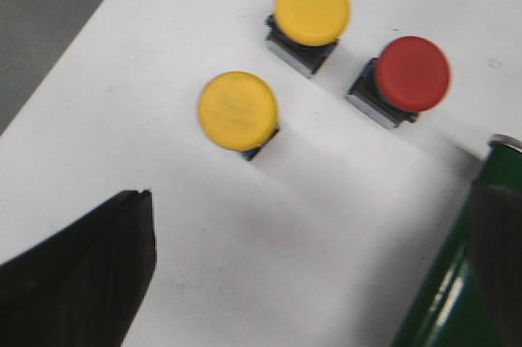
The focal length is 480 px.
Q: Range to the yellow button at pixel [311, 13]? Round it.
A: 0.24 meters.
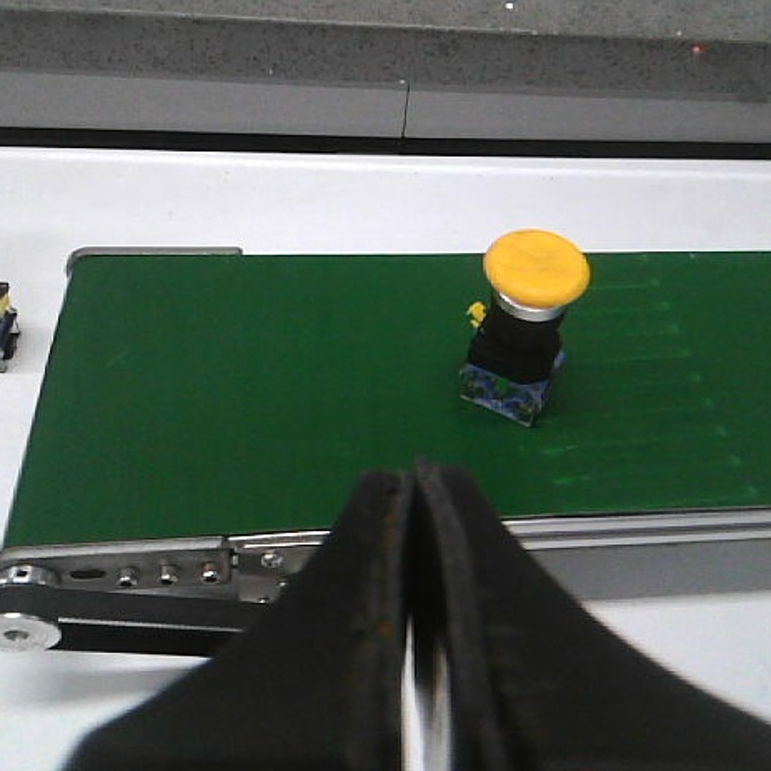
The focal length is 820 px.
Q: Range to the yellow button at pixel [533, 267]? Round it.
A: 0.30 meters.
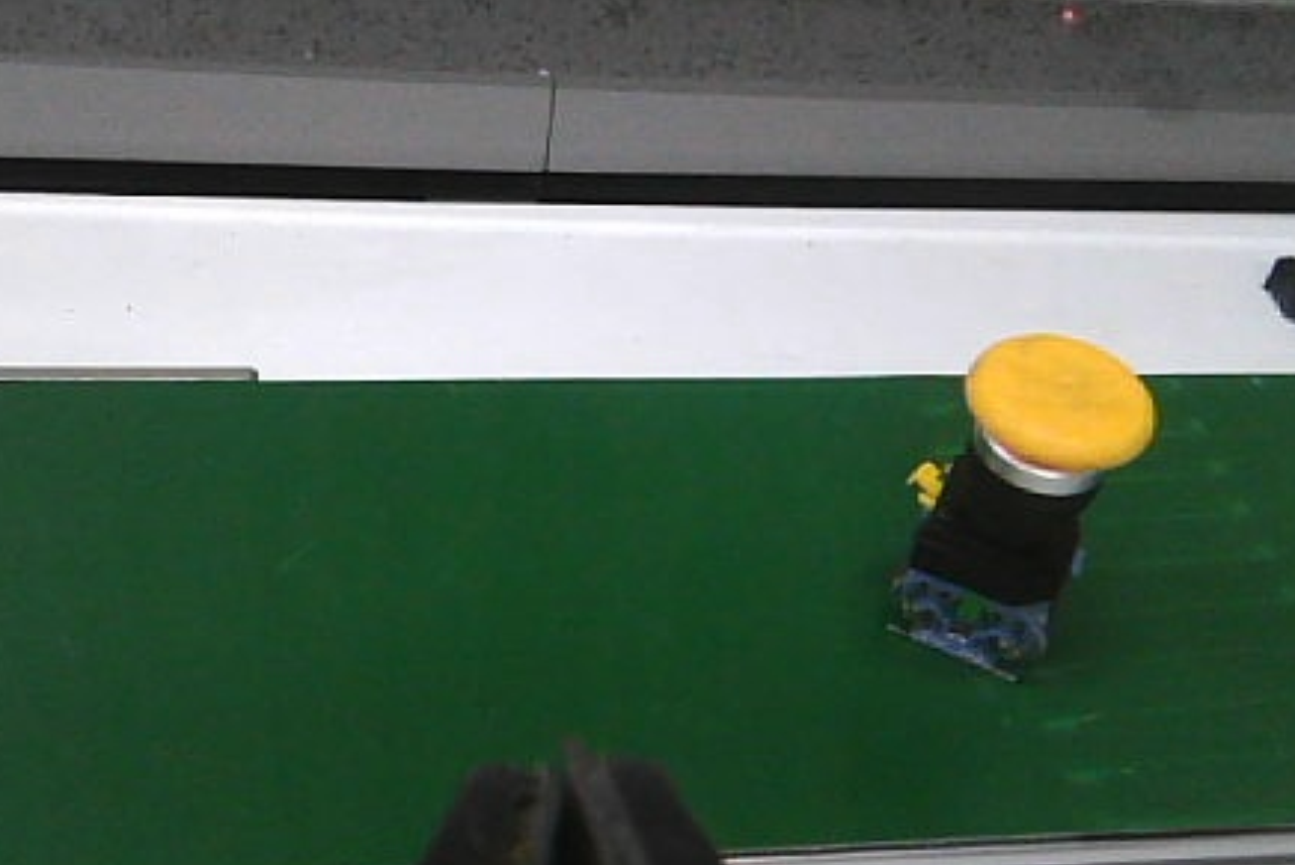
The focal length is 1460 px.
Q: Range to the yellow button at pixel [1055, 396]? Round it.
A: 0.31 meters.
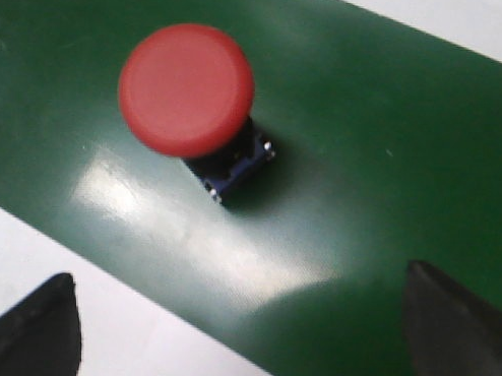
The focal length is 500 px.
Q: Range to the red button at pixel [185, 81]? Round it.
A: 0.13 meters.
